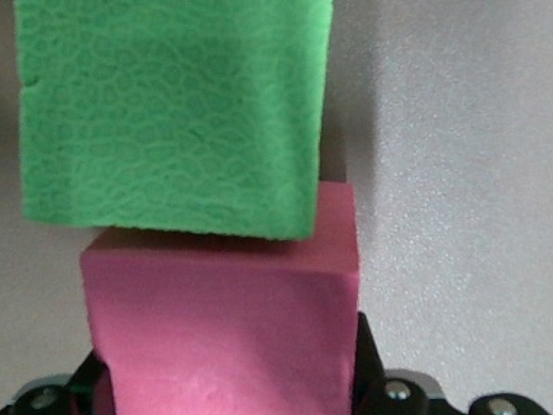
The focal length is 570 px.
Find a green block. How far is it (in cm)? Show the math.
Pixel: (172, 54)
Edges: (21, 76), (322, 90)
Span in the image = sqrt((322 - 21)^2 + (90 - 76)^2) = 301 px
Actual span: about 6.2 cm
Distance from the camera = focal length * actual span / span in the image = 570 * 6.2 / 301 = 11.7 cm
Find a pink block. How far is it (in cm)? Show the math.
Pixel: (223, 335)
Edges: (95, 345), (356, 327)
Span in the image = sqrt((356 - 95)^2 + (345 - 327)^2) = 262 px
Actual span: about 5.6 cm
Distance from the camera = focal length * actual span / span in the image = 570 * 5.6 / 262 = 12.2 cm
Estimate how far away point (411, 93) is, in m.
0.170
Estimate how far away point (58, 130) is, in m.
0.117
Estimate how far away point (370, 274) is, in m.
0.183
